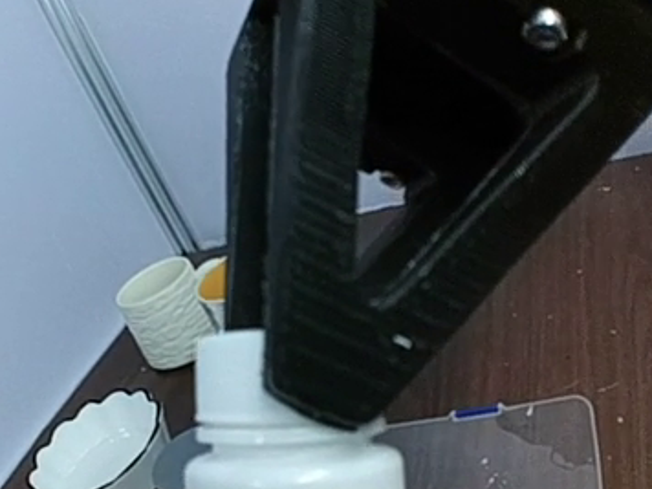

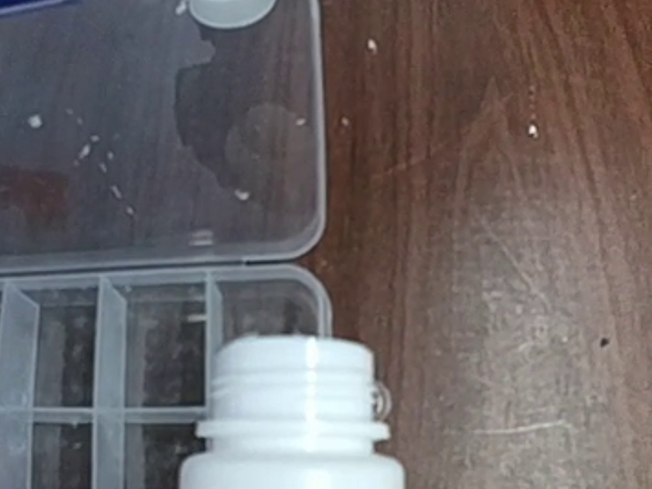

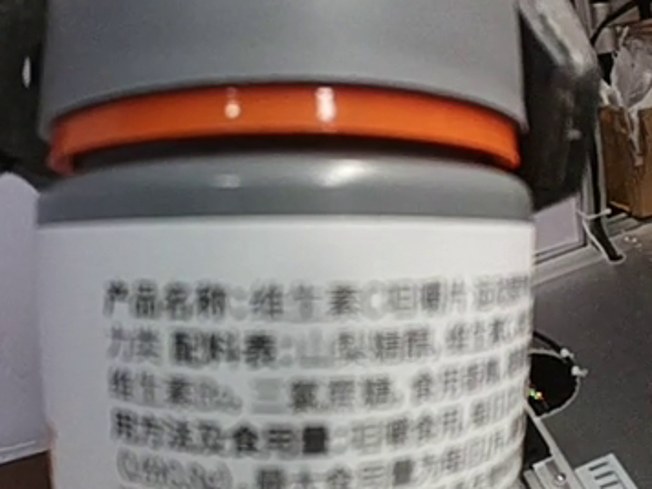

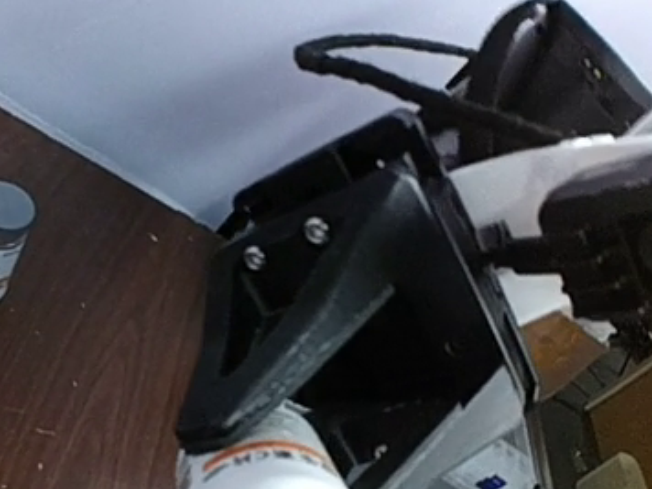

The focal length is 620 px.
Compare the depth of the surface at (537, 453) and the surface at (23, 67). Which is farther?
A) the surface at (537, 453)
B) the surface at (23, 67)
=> A
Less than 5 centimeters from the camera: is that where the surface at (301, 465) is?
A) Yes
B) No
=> B
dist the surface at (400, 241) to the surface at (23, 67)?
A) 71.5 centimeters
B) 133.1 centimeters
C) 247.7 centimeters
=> A
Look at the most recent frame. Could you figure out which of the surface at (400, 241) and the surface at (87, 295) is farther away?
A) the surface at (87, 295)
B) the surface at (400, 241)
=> A
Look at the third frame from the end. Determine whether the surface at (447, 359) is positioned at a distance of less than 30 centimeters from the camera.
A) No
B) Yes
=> B
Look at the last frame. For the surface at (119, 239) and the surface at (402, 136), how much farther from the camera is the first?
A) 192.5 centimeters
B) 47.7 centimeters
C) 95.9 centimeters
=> B
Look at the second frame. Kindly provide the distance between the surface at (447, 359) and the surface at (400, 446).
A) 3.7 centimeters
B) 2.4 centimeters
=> B
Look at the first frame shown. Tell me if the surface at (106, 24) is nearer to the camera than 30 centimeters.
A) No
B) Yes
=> A
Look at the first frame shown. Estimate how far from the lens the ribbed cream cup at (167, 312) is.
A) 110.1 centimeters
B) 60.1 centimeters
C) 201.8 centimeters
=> B
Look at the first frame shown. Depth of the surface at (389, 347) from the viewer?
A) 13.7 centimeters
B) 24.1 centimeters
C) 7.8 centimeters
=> C
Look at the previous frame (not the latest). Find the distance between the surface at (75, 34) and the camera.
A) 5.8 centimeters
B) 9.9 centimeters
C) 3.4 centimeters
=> A
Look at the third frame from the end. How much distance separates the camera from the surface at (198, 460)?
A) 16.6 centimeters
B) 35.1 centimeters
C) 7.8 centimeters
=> C
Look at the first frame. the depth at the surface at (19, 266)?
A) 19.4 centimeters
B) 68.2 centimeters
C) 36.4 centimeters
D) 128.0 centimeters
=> B
